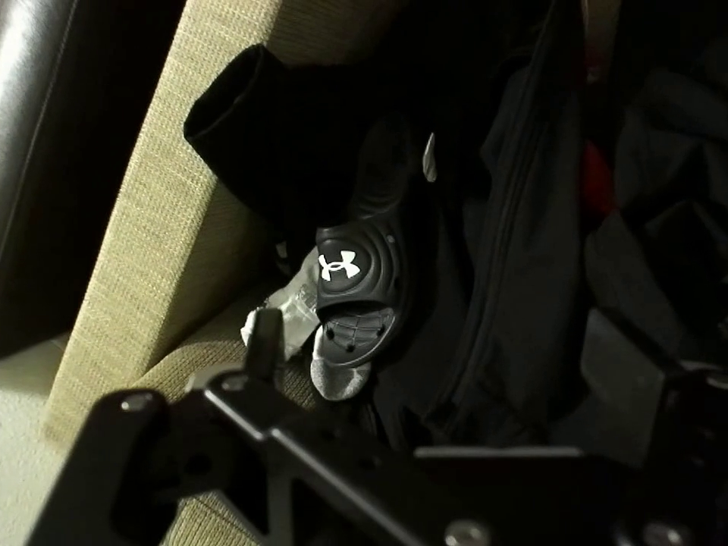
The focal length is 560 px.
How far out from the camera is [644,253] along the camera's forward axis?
1.446 feet

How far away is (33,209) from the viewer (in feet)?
2.243

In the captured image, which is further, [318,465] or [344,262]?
[344,262]

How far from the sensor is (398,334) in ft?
1.887

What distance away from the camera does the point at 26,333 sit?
794 mm

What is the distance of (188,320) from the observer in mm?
688

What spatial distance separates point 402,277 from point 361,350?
0.088 metres

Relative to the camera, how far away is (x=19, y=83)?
0.616 metres

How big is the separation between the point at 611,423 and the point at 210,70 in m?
0.487

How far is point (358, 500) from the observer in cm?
7.8

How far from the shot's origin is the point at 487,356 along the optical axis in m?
0.523

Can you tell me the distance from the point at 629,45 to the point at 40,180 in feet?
2.222

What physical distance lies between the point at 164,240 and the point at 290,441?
1.844ft

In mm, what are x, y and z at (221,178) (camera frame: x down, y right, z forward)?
(-96, -145, 559)

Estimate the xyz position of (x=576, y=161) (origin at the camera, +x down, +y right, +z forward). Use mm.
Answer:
(-95, 181, 487)

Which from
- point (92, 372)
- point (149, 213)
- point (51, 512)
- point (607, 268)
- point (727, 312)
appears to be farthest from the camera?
point (92, 372)

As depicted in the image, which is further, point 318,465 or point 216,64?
point 216,64

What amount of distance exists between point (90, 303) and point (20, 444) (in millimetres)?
241

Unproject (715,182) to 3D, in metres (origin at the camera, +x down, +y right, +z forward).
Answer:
(-0.071, 0.276, 0.456)

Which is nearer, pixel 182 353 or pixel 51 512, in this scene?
pixel 51 512

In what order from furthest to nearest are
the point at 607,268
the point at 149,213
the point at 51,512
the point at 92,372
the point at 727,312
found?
the point at 92,372, the point at 149,213, the point at 727,312, the point at 607,268, the point at 51,512

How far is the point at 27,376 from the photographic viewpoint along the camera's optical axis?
2.620 ft

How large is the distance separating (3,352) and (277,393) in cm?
84.1
